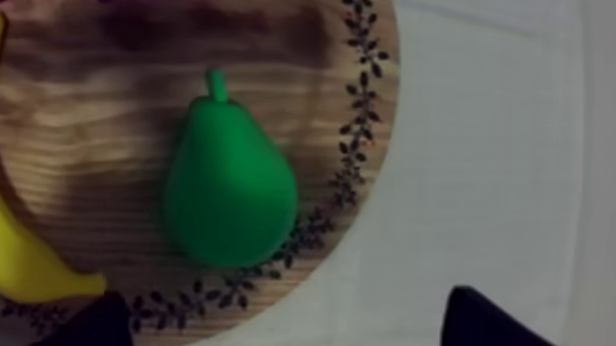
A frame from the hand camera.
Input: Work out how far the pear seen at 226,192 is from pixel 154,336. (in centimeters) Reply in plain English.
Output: The pear seen at 226,192 and pixel 154,336 sit about 9.6 centimeters from each other.
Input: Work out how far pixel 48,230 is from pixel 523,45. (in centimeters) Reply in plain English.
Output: Pixel 48,230 and pixel 523,45 sit about 32.4 centimeters from each other.
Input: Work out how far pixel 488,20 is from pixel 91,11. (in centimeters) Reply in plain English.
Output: Pixel 488,20 and pixel 91,11 sit about 24.8 centimeters from each other.
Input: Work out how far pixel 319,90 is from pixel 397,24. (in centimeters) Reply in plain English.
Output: Pixel 319,90 and pixel 397,24 sit about 6.9 centimeters from each other.
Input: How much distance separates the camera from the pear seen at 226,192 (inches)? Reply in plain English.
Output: Along the camera's viewing axis, the pear seen at 226,192 is 8.3 inches out.
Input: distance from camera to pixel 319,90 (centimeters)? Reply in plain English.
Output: Along the camera's viewing axis, pixel 319,90 is 27.4 centimeters out.
